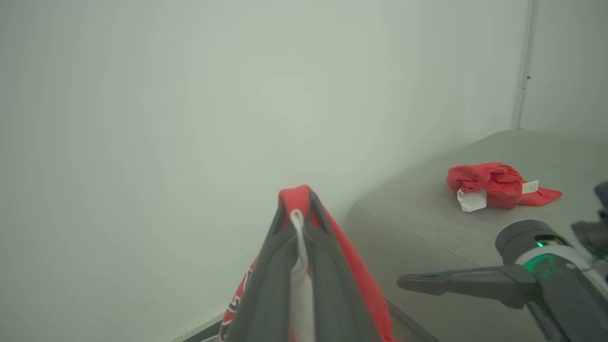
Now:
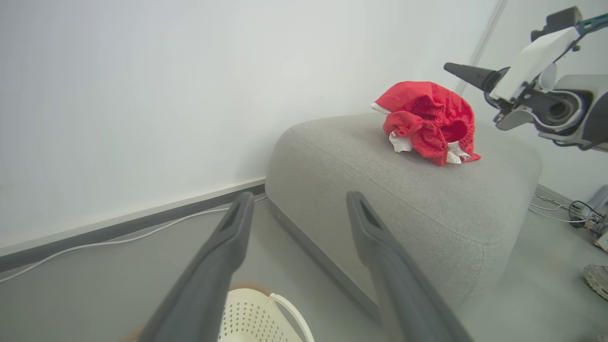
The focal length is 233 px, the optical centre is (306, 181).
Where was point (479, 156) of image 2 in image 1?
[559, 193]
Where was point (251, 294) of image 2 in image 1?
out of view
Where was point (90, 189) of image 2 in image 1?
[211, 289]
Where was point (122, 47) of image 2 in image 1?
[223, 184]
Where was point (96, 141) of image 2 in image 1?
[213, 252]
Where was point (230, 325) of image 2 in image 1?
out of view
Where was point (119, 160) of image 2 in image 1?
[228, 262]
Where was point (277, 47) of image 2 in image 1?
[329, 141]
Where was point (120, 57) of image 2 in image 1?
[222, 191]
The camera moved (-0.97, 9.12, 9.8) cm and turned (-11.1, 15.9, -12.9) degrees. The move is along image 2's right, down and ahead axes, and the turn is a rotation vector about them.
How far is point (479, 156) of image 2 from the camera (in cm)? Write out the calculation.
In image 1: (559, 193)
Lens distortion: too large to triangulate
Estimated depth ≈ 57.5 cm
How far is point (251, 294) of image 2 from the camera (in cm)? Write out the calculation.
In image 1: out of view, so can't triangulate
Estimated depth ≈ 42.7 cm
